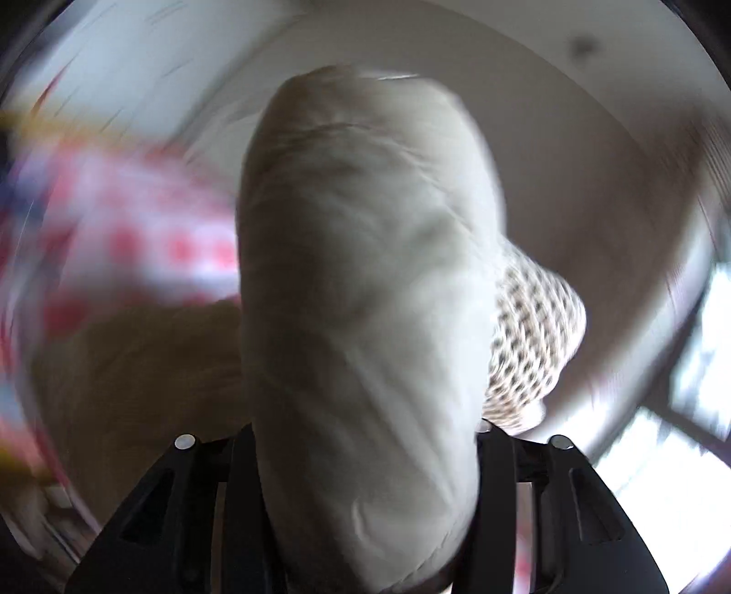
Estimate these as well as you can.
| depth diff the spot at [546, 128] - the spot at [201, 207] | 0.66 m |
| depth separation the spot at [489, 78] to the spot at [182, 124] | 0.37 m |
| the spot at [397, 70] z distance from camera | 1.22 m |
